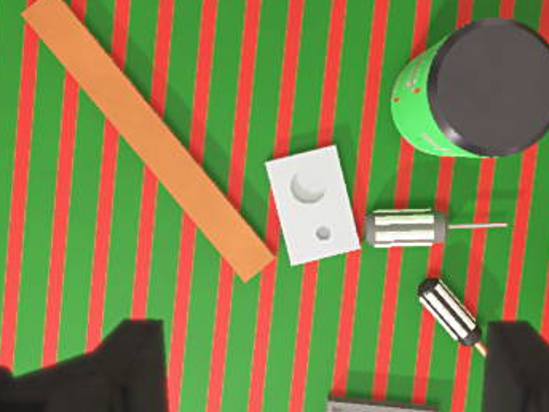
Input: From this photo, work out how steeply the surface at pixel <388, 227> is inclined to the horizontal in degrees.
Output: 8°
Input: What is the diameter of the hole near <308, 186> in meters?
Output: 0.023 m
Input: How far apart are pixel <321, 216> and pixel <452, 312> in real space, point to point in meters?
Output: 0.102 m
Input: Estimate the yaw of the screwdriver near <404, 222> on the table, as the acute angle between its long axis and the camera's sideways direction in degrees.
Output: 2°
